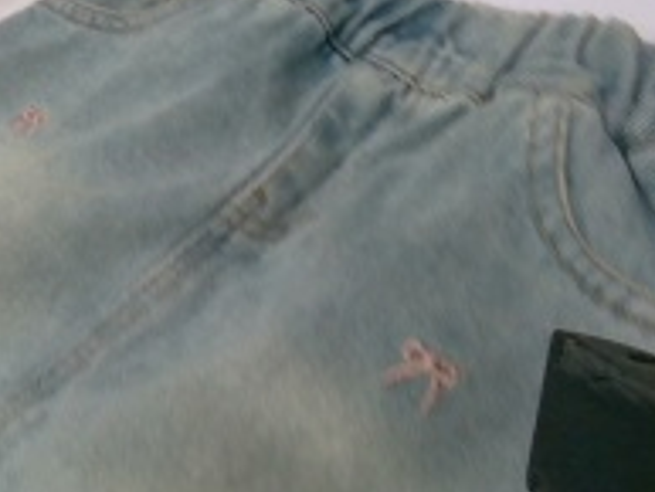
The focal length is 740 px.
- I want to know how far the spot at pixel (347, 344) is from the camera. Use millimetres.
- 234 mm
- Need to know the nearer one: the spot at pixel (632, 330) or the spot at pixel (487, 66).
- the spot at pixel (632, 330)
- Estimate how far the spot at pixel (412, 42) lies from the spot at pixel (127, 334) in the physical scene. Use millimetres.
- 167 mm
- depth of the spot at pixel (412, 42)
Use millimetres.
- 318 mm
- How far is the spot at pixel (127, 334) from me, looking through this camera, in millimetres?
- 244 mm
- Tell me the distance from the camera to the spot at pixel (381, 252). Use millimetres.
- 254 mm
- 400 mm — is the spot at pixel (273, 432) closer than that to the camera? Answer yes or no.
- yes
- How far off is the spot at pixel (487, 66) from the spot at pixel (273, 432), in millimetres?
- 167 mm
